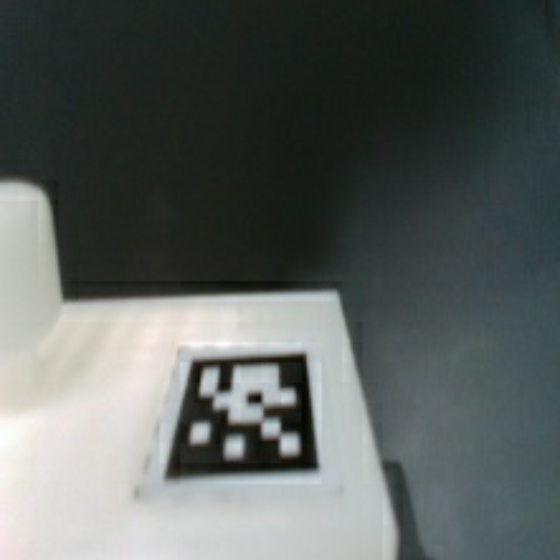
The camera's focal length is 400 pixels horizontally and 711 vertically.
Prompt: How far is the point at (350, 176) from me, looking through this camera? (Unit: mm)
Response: 108 mm

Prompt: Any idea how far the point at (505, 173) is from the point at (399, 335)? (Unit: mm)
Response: 38 mm

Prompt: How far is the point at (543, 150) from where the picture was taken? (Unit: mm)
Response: 107 mm

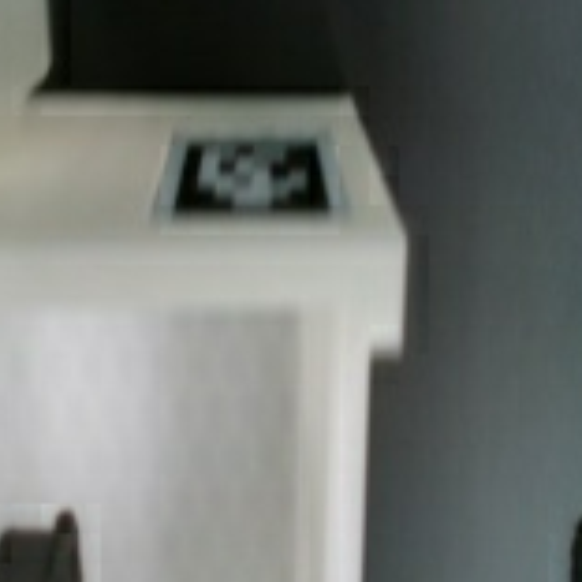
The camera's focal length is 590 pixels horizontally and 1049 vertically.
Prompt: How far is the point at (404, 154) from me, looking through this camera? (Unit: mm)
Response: 111 mm

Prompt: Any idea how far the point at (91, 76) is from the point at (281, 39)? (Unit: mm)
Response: 34 mm

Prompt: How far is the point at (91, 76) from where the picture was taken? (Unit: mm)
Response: 105 mm

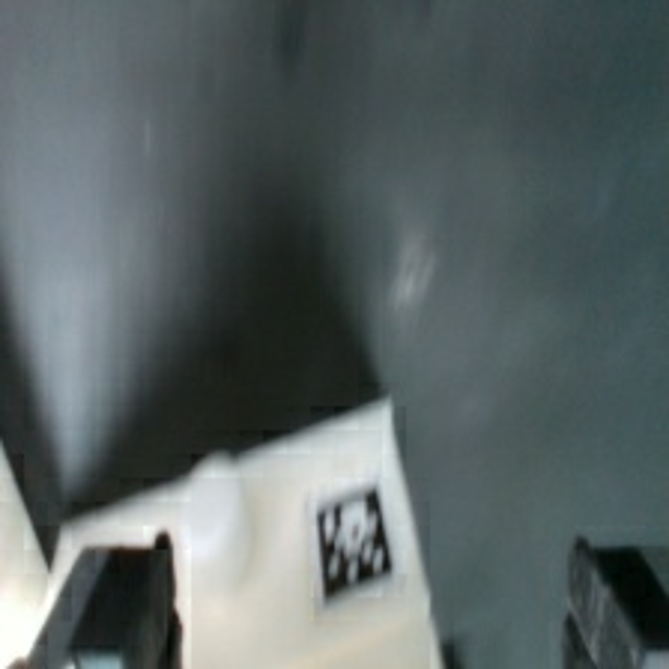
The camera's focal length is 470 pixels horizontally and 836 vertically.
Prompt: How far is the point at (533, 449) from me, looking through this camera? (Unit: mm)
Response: 184 mm

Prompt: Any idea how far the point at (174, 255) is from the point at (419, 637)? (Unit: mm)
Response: 90 mm

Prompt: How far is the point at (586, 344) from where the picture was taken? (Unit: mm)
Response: 173 mm

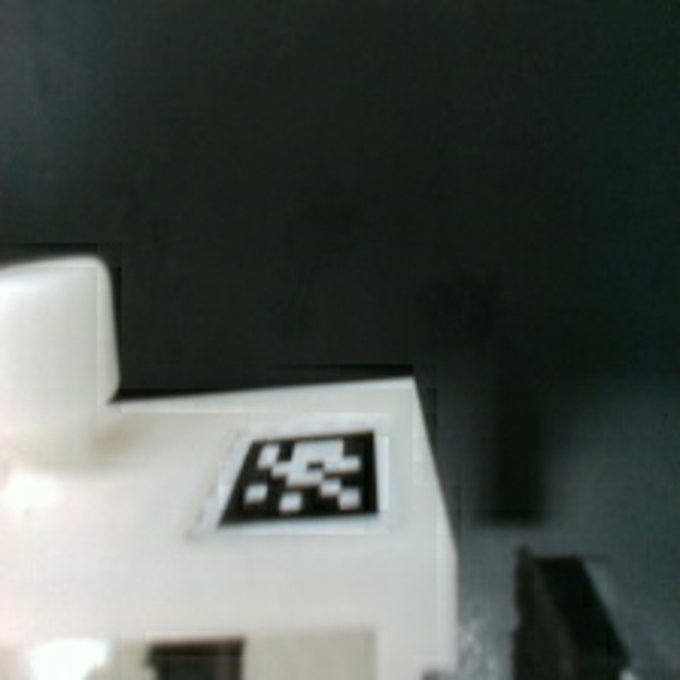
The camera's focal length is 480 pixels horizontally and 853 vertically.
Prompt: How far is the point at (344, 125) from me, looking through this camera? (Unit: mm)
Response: 91 mm

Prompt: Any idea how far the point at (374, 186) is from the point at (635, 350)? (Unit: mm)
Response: 55 mm

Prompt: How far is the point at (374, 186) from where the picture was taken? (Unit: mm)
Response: 93 mm

